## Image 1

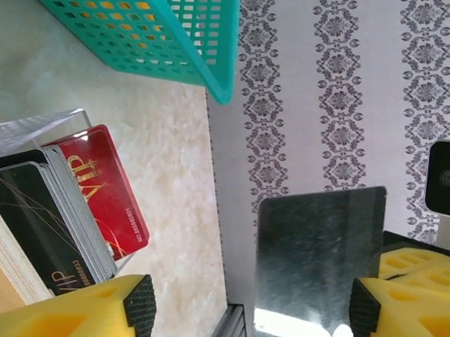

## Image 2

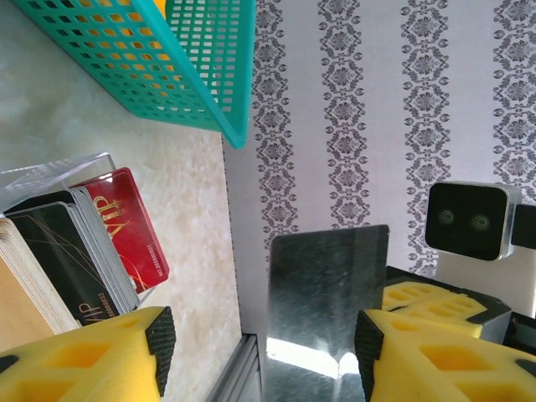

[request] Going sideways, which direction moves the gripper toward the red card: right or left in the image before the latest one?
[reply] left
